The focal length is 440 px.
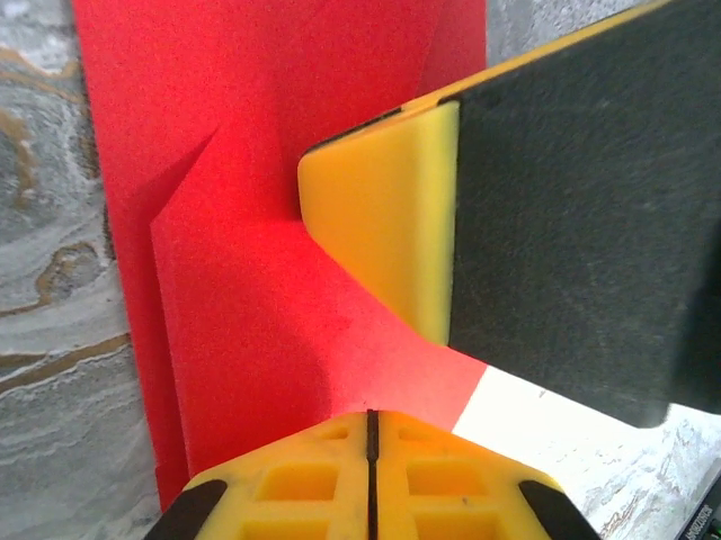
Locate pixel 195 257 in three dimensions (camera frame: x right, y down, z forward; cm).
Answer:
(-3.0, -0.2, 7.8)

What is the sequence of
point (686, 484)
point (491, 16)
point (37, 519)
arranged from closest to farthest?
point (37, 519) < point (491, 16) < point (686, 484)

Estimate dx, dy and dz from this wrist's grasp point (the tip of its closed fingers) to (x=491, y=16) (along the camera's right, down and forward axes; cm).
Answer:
(3.2, -10.4, 2.5)

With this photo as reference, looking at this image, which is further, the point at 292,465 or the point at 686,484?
the point at 686,484

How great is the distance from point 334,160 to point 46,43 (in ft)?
0.143

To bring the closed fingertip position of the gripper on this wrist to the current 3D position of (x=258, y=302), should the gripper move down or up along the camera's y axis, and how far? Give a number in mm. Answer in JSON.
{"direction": "up", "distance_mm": 29}

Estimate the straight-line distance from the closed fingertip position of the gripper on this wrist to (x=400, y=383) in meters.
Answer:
0.024

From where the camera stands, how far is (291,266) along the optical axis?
0.090 meters

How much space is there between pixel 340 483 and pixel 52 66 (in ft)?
0.239

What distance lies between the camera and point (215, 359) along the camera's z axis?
0.273ft

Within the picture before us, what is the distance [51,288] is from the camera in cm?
6.6

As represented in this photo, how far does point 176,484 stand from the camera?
8.3cm

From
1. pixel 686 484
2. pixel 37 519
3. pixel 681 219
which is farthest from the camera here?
pixel 686 484

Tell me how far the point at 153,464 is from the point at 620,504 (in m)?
0.250

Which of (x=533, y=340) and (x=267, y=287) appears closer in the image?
(x=533, y=340)

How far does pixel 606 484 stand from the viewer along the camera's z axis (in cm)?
21.8

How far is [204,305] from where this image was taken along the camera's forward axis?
80 millimetres

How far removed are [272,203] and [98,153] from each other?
0.097ft

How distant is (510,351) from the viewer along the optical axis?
64mm

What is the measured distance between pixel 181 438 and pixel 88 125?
0.056m

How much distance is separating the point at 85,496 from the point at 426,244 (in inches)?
2.77

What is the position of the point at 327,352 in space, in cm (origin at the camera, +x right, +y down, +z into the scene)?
(-0.9, 1.8, 9.9)

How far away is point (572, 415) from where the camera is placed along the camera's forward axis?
18.2 centimetres

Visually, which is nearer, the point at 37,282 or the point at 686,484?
the point at 37,282

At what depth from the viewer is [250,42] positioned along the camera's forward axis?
0.257 feet

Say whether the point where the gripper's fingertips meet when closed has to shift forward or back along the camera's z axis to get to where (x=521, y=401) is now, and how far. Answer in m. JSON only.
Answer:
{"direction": "forward", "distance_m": 0.062}

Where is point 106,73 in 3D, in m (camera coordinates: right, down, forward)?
(-0.039, -0.030, 0.066)
